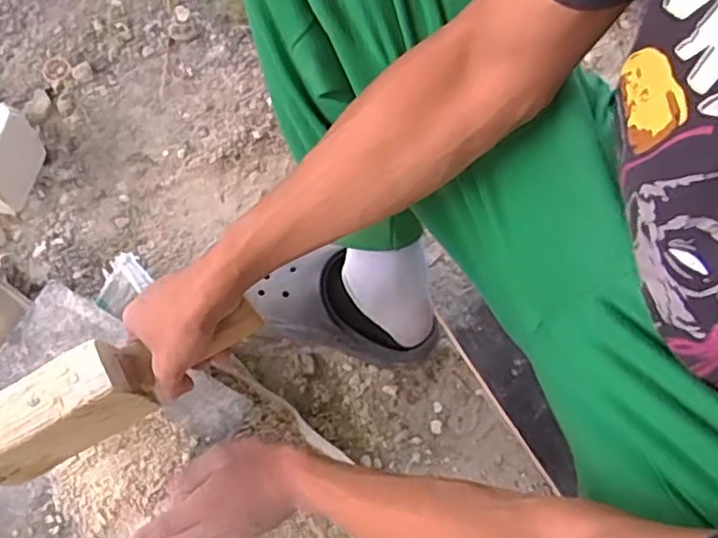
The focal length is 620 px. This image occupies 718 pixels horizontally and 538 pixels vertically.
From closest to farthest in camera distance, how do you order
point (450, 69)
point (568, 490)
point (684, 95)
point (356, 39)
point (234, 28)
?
point (684, 95) → point (450, 69) → point (356, 39) → point (568, 490) → point (234, 28)

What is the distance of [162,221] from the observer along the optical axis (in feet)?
2.466

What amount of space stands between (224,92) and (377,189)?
1.584 ft

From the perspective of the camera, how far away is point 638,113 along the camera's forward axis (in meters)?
0.314

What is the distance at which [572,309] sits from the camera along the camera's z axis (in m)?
0.409

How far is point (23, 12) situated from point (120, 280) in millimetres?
452

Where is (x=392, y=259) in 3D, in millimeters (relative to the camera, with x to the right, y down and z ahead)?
(31, -9, 595)

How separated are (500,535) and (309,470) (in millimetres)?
174

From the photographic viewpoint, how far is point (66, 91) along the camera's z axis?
31.00 inches

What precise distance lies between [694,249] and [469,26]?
0.565 feet

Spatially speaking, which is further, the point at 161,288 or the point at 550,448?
the point at 550,448

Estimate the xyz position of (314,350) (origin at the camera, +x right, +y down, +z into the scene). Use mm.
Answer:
(-51, 91, 694)

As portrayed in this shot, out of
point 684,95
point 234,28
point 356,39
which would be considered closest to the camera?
point 684,95

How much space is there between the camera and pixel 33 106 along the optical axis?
2.543 ft

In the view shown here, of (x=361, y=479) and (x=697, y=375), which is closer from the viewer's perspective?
(x=697, y=375)

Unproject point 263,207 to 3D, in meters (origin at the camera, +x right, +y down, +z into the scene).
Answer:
(-0.066, -0.042, 0.422)

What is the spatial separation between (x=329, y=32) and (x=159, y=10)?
0.532 metres

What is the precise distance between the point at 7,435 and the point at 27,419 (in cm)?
1.7

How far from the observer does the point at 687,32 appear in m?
0.266

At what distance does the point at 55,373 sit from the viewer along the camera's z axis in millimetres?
448

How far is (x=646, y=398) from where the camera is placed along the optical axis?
36.0 cm

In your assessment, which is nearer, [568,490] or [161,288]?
[161,288]

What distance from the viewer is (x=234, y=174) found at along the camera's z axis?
769mm
